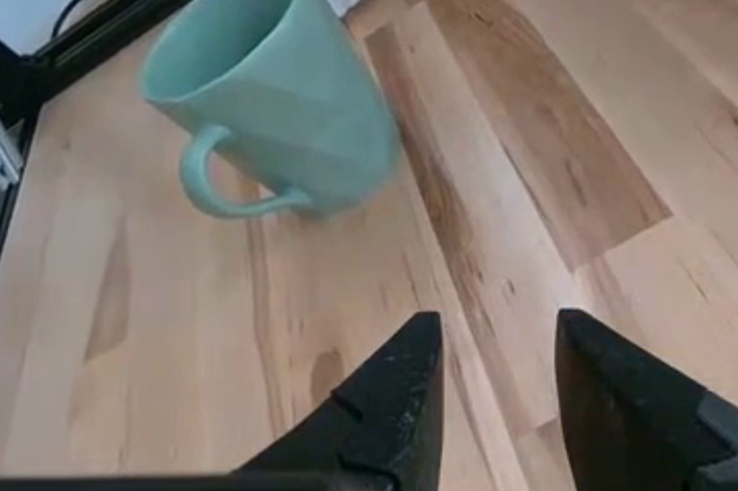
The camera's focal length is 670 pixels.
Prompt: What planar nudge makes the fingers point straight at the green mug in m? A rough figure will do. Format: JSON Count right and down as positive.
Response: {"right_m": -0.08, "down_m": -0.02}

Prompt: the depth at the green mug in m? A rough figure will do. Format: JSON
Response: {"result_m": 0.26}

